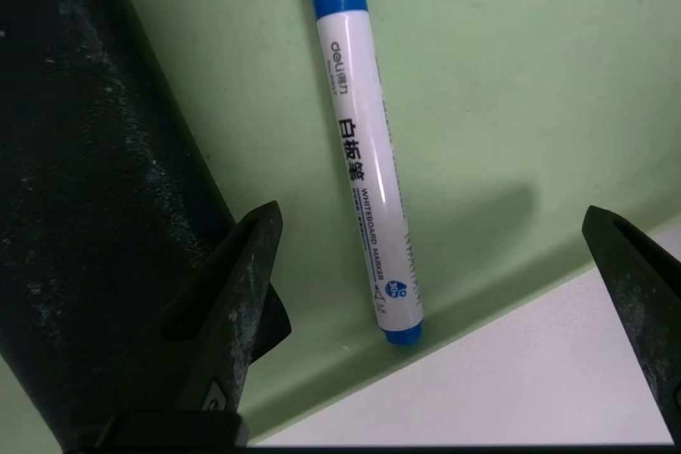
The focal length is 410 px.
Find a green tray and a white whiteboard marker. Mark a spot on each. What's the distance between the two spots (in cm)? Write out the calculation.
Green tray: at (564, 94), depth: about 13.9 cm
White whiteboard marker: at (375, 188), depth: about 12.3 cm
Difference across the image: about 7.2 cm
Depth difference = 13.9 - 12.3 = 1.6 cm
Distance = sqrt(difference across the image^2 + depth difference^2) = sqrt(7.2^2 + 1.6^2) = 7.4 cm
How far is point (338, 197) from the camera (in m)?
0.141
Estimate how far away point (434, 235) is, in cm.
14.8
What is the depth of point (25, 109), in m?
0.089
